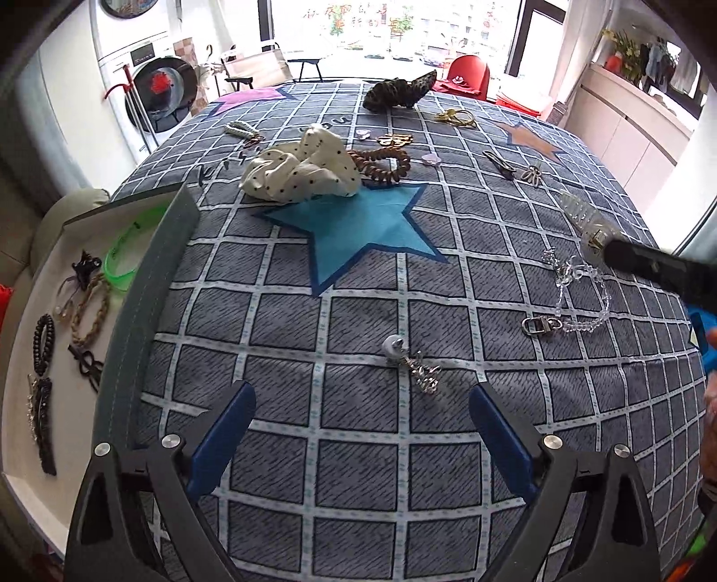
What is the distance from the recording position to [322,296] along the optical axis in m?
0.156

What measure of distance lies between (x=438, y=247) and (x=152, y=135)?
4.247 feet

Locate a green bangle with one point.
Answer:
(126, 260)

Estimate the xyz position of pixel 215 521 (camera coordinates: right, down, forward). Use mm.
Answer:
(-72, 106, 92)

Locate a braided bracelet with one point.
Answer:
(92, 309)

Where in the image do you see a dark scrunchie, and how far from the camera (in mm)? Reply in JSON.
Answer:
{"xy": [399, 94], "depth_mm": 282}

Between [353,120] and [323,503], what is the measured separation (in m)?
0.365

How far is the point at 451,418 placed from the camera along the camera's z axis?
0.124 m

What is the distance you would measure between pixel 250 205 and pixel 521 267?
0.689 ft

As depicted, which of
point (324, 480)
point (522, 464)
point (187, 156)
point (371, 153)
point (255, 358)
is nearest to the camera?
point (522, 464)

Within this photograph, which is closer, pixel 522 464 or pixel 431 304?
pixel 522 464

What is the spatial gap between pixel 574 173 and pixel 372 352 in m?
0.376

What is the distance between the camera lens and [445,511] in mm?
100

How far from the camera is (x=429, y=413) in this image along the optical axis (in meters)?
0.125

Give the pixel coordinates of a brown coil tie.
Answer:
(381, 164)

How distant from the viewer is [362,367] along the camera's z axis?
13.7cm

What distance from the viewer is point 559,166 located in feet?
0.877

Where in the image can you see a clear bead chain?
[569, 305]

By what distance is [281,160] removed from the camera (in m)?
0.171

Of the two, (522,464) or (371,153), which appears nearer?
(522,464)

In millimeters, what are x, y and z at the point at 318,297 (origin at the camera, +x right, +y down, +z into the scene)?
(-24, -5, 156)

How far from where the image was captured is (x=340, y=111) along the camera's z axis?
30.1 centimetres

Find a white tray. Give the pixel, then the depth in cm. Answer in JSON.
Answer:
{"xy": [148, 287], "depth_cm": 13.3}
